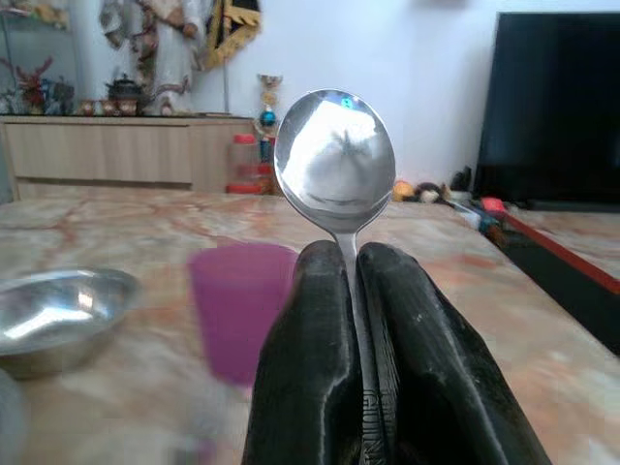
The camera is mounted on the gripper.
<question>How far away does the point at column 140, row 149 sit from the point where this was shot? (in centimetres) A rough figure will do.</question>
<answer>Roughly 104 centimetres</answer>
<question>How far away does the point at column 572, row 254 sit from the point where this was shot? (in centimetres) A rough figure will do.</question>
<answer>Roughly 58 centimetres</answer>
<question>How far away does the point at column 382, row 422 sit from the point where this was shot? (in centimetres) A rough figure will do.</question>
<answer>Roughly 7 centimetres</answer>
